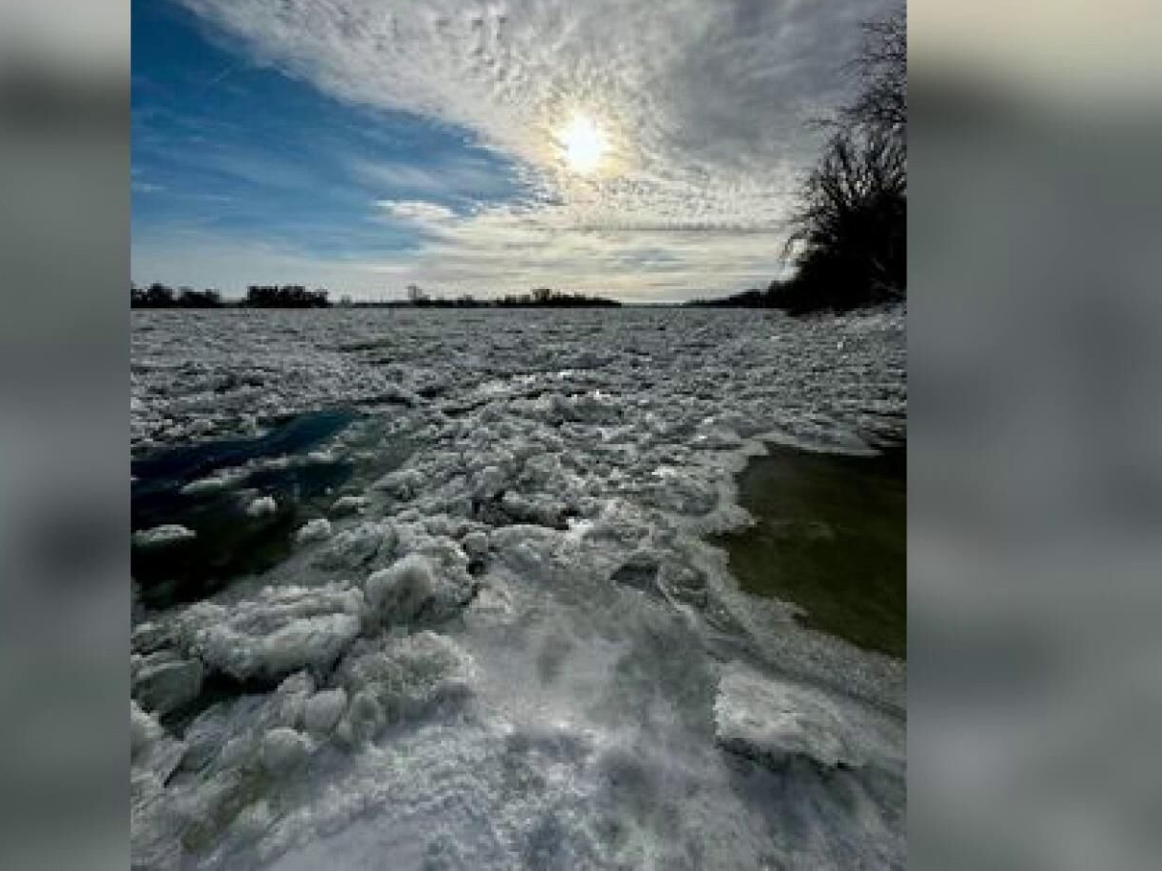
- Longest visible extent of the ice chunk seen at 275,631?
- 0.75 metres
